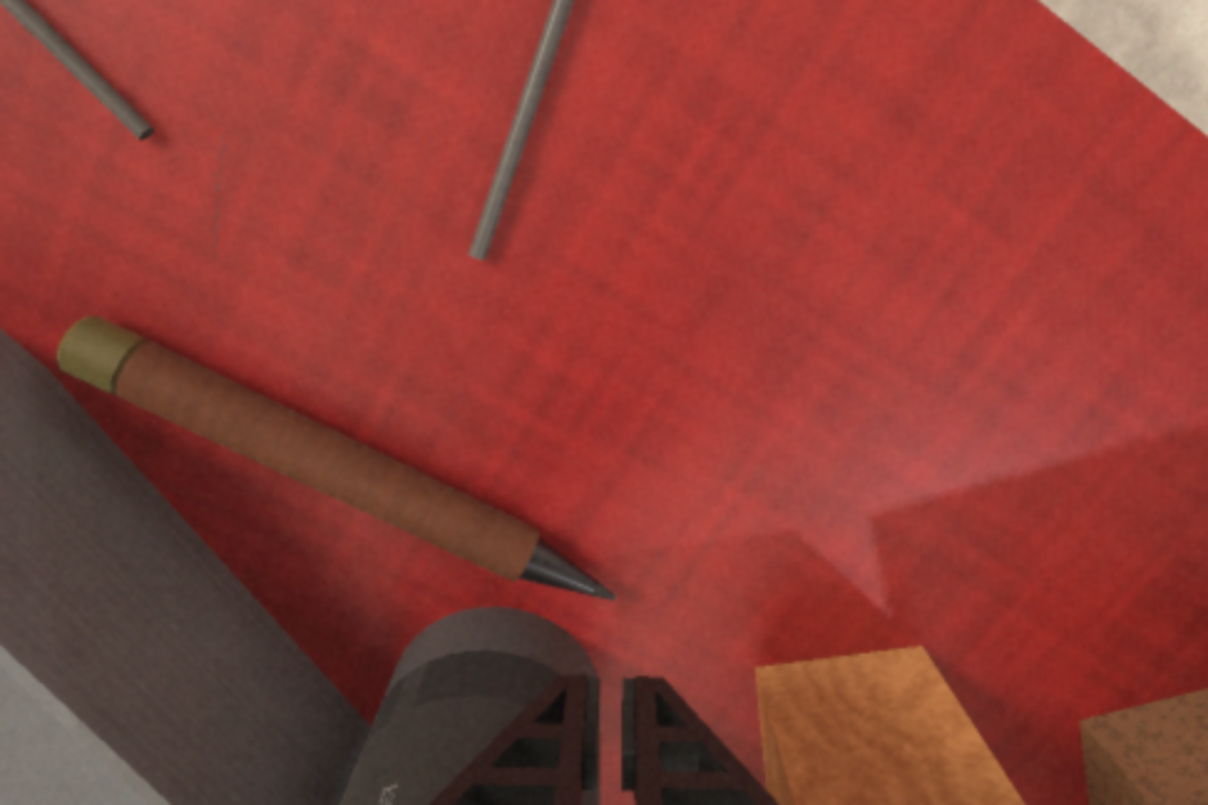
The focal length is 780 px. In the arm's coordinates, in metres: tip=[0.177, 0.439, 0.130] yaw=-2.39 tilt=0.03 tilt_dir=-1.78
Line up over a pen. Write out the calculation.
Pen: pixel (314, 455)
Spot straight below the gripper: (609, 560)
Error right in the image ≈ -0.051 m
Error up in the image ≈ 0.026 m
Image right, in the arm's axes = (cos(yaw), sin(yaw)) = (cos(-2.39), sin(-2.39)) = (-0.731, -0.683)
Image up, in the arm's axes = (-sin(yaw), cos(yaw)) = (0.683, -0.731)
Move = error right × image right + error up × image up = -0.051 × (-0.731, -0.683) + 0.026 × (0.683, -0.731) = (0.055, 0.016) m
New position = tip + move = (0.177, 0.439) + (0.055, 0.016) = (0.232, 0.455) m
Distance to move = √(0.055² + 0.016²) = 0.057 m
Lined up already (within 0.02 m)? 0.057 ≥ 0.02, so no
